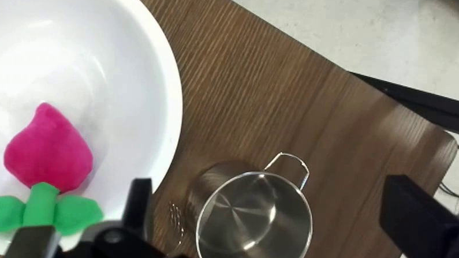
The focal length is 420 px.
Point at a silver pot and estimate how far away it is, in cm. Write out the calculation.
Position in the image: (249, 210)
Opposite edges: (195, 231), (311, 212)
Size in the image = √((311 - 195)² + (231 - 212)²) = 118 px
Real size ≈ 10.7 cm
Distance from the camera = focal length · real size / size in the image = 420 · 10.7 / 118 = 38.1 cm
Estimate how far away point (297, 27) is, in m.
1.067
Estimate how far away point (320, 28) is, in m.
1.075
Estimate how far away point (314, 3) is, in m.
1.064
